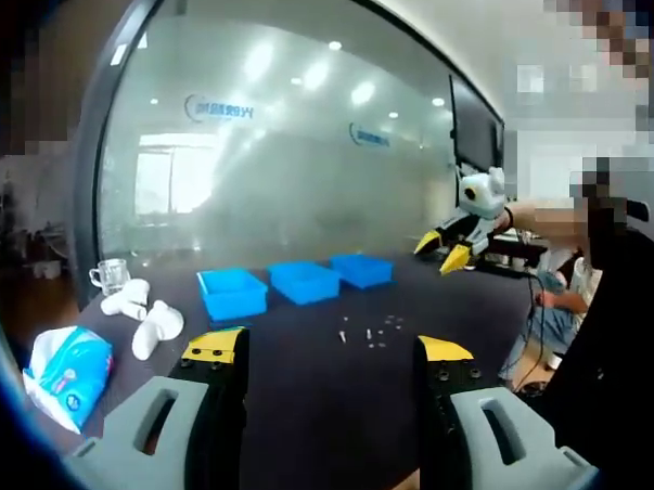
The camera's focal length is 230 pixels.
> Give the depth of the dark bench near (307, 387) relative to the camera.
Approximately 22.3cm.
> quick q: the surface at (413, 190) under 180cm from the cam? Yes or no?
Yes.
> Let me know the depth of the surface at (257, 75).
Approximately 62.3cm.
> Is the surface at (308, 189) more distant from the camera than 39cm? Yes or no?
Yes.
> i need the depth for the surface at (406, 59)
Approximately 98.7cm.
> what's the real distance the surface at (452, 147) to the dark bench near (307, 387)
Approximately 164.7cm.
